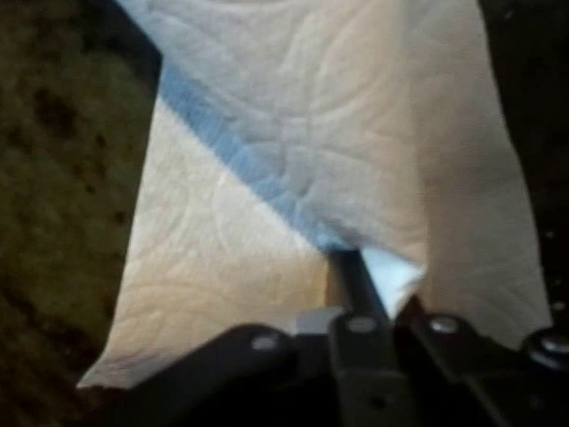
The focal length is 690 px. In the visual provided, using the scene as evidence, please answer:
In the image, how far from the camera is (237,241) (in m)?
0.18

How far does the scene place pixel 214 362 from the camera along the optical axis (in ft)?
0.37

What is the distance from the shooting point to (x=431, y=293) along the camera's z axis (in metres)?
0.17

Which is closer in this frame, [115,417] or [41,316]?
[115,417]

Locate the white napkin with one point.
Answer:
(278, 71)

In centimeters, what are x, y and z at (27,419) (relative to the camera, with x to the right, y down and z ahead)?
(-7.4, 5.9, 19.1)

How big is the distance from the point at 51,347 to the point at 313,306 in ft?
0.24

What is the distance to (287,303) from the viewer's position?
0.18 meters

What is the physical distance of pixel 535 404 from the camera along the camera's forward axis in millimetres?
100

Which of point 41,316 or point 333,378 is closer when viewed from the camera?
point 333,378

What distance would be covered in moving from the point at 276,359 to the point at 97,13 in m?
0.10

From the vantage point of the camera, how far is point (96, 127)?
17.2 centimetres

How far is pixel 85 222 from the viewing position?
0.18 meters

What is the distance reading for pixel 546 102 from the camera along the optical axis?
0.16 metres

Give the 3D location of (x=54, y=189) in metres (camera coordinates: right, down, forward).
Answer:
(-0.060, -0.006, 0.176)

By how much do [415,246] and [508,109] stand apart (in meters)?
0.04
